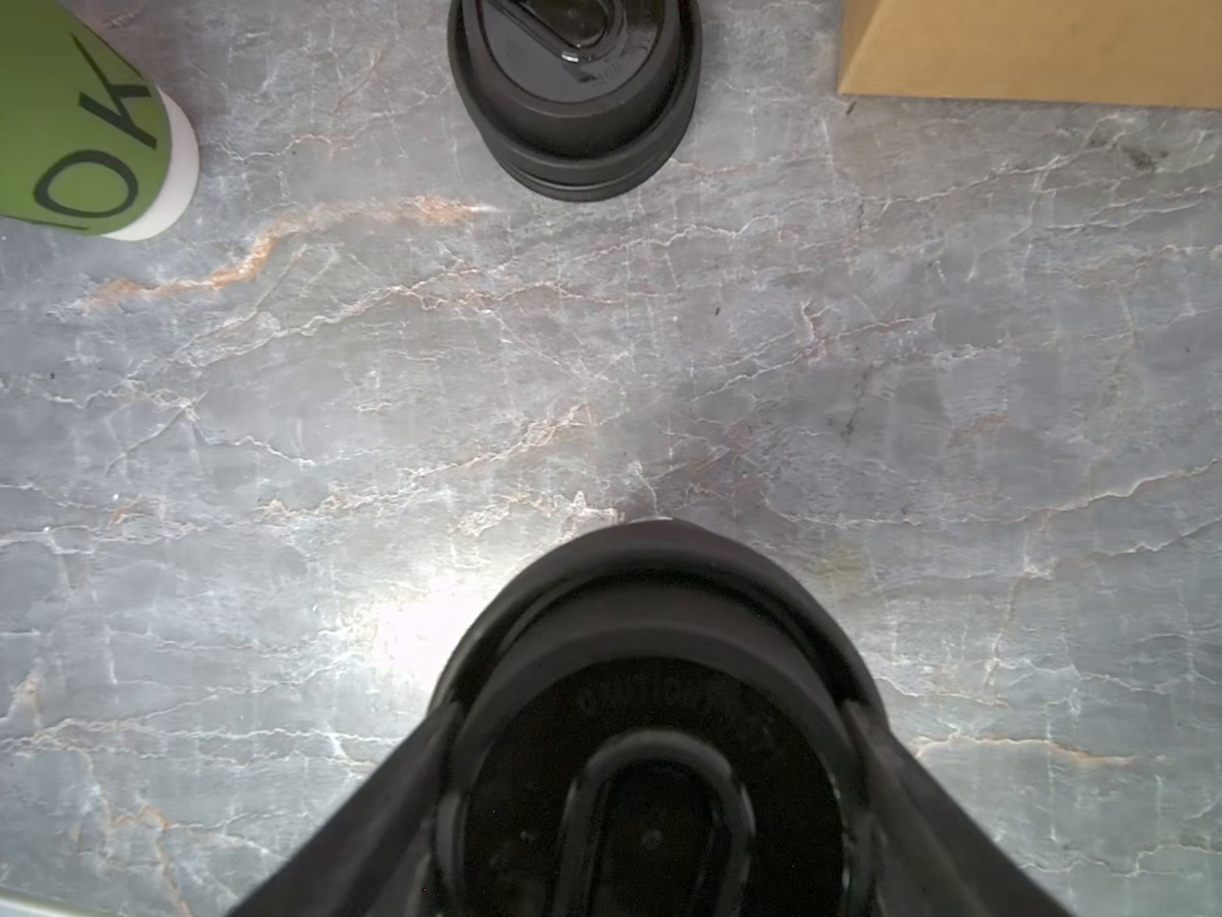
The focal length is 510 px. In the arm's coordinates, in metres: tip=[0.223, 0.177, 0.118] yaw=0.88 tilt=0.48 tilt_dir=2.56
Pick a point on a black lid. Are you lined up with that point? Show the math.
Black lid: at (577, 74)
Where the gripper would land: (647, 739)
Gap right in the picture ≈ -0.028 m
Gap up in the picture ≈ 0.164 m
Picture right, in the arm's axes = (cos(yaw), sin(yaw)) = (cos(0.88), sin(0.88)) = (0.637, 0.771)
Picture up, in the arm's axes = (-sin(yaw), cos(yaw)) = (-0.771, 0.637)
Move = gap right × picture right + gap up × picture up = -0.028 × (0.637, 0.771) + 0.164 × (-0.771, 0.637) = (-0.144, 0.083) m
Goal = tip + move = (0.223, 0.177) + (-0.144, 0.083) = (0.079, 0.260) m
Distance to move = √((-0.144)² + 0.083²) = 0.166 m
Lined up (within 0.02 m)? 0.166 ≥ 0.02, so no
